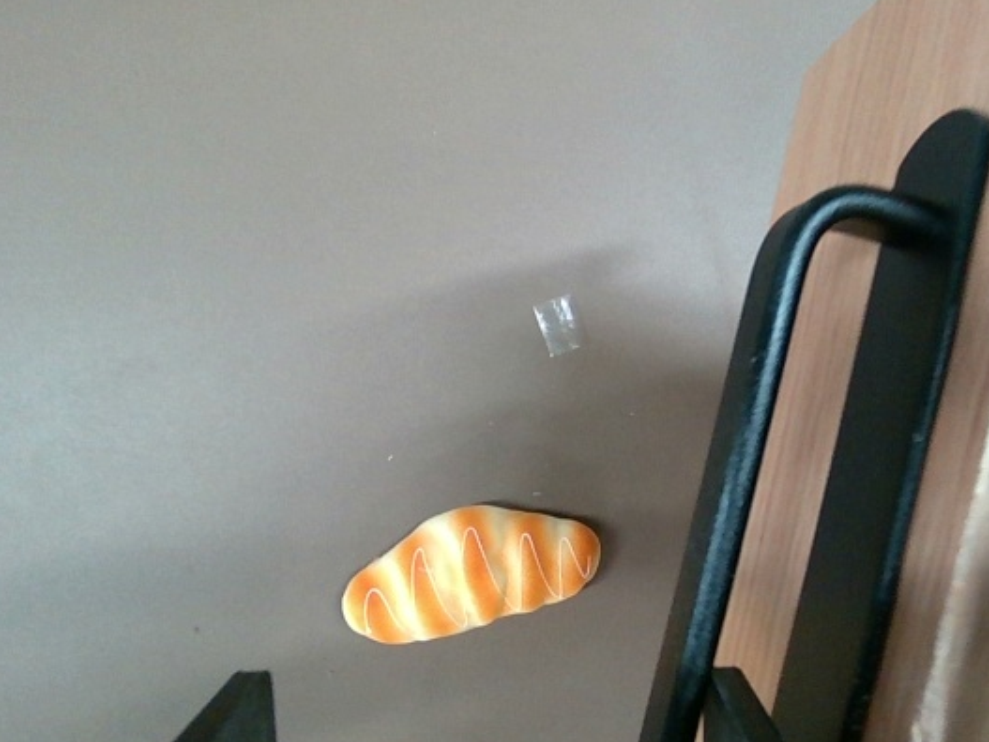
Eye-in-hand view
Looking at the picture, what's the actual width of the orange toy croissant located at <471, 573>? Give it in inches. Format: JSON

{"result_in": 2.3}

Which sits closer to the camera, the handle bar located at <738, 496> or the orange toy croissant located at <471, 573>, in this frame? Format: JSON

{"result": "handle bar"}

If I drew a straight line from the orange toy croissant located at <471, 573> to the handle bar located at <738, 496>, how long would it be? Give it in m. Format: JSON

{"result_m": 0.241}

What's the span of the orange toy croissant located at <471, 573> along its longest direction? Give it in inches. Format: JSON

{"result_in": 5.3}

